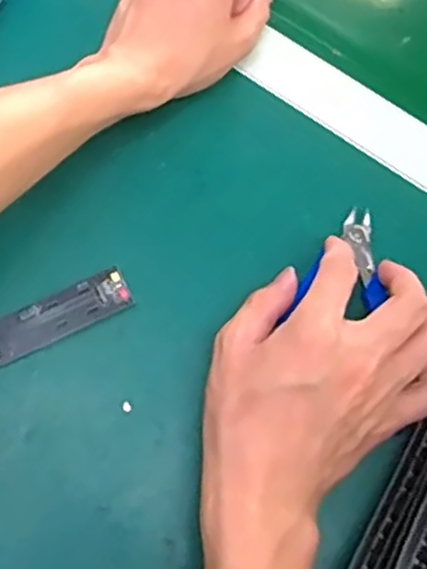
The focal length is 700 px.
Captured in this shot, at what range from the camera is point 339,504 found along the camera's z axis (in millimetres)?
389

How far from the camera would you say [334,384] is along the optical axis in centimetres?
33.7

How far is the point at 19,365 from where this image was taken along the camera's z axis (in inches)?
14.52

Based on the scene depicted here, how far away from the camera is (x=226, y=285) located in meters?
0.40

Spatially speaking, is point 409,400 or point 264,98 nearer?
point 409,400

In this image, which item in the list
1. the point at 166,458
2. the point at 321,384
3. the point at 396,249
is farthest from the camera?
the point at 396,249

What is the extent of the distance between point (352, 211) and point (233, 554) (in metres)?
0.20

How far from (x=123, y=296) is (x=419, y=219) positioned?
0.18 m

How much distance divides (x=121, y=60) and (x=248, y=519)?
9.41 inches

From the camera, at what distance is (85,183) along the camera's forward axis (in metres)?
0.40

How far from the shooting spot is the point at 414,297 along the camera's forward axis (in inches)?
14.16

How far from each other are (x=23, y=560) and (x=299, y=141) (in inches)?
10.82

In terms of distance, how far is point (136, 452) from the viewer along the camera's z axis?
0.37 m

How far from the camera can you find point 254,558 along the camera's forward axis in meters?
0.32

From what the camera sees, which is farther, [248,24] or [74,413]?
[248,24]

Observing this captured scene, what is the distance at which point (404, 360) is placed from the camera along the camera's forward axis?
1.170 feet

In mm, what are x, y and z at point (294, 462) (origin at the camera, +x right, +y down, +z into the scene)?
(36, 79, 334)

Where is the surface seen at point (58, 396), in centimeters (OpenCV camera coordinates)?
(-8.1, 5.7, 36.9)

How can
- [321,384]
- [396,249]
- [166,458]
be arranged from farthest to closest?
[396,249]
[166,458]
[321,384]

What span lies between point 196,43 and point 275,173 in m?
0.09

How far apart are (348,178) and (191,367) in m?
0.15

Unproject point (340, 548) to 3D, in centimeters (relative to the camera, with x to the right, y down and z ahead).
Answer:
(6.1, 12.8, 37.2)
